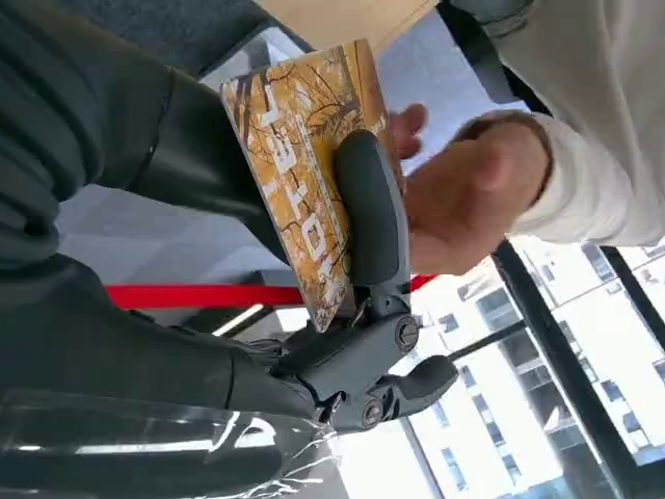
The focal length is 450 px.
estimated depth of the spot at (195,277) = 281 cm
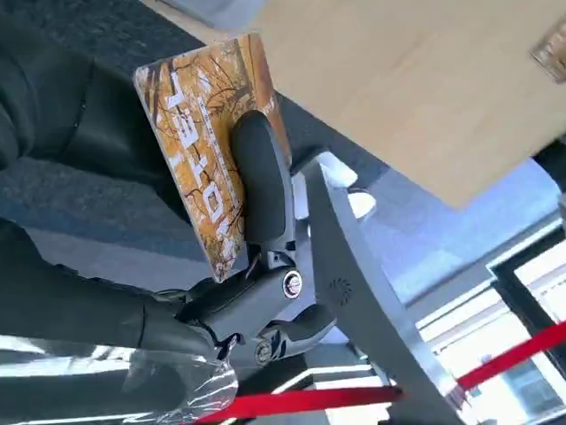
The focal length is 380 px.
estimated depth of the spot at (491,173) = 51 cm
